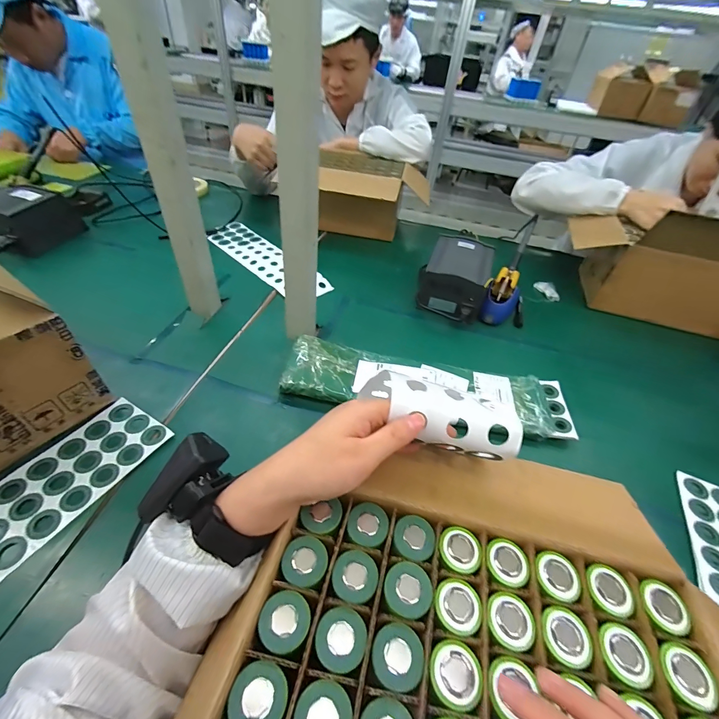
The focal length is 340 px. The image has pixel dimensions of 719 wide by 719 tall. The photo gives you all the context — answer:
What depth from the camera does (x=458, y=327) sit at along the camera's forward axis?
28.85 inches

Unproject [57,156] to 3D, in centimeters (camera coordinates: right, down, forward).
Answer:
(-106.5, -71.4, 121.3)

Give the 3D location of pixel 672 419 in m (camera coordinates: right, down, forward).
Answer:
(0.561, 0.108, 0.617)

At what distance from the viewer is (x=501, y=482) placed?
1.017ft

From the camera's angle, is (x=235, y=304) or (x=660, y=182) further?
(x=660, y=182)

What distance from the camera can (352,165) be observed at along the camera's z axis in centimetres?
91.8

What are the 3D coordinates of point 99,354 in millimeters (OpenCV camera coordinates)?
(-410, -7, 544)

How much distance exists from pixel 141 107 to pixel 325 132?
0.782 meters

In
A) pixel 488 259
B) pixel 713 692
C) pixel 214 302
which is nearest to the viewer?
pixel 713 692

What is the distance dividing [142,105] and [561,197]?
82.7 cm

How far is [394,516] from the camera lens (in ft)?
0.913

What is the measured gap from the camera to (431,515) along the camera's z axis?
0.278 meters

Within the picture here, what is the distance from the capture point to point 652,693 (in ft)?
0.708

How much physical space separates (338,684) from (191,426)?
0.389 m

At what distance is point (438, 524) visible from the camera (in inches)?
10.95

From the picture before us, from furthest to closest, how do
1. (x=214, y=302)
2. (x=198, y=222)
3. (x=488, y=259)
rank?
(x=488, y=259) → (x=214, y=302) → (x=198, y=222)

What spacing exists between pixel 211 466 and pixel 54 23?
1633 millimetres

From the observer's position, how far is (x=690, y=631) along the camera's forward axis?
0.790 ft

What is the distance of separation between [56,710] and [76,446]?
12.06 inches

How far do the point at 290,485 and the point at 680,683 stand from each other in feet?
0.911

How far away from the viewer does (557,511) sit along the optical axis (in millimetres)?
295

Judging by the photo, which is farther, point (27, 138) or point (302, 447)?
point (27, 138)

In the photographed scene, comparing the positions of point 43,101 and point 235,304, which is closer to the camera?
point 235,304
